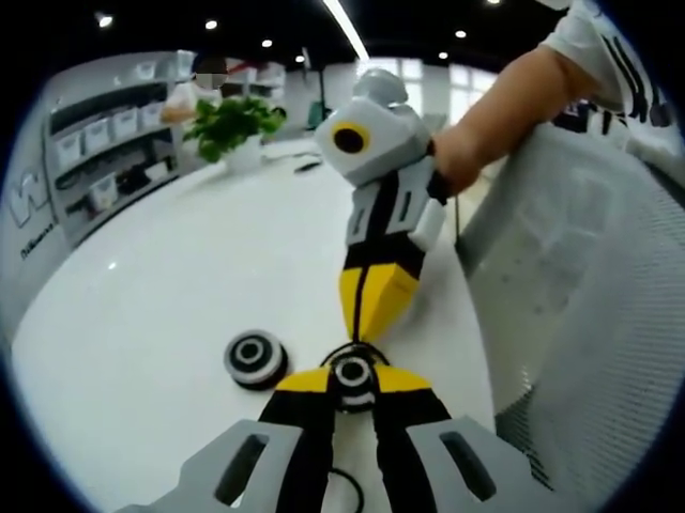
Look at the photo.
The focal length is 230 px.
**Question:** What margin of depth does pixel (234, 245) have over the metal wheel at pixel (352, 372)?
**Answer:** 15.8 centimeters

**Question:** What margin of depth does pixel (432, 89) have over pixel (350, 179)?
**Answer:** 319.6 centimeters

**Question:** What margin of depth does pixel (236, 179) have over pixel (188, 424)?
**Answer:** 54.1 centimeters

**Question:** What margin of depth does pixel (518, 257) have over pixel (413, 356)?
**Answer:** 4.3 centimeters

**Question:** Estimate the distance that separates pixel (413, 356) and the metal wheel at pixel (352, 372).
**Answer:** 4.9 centimeters

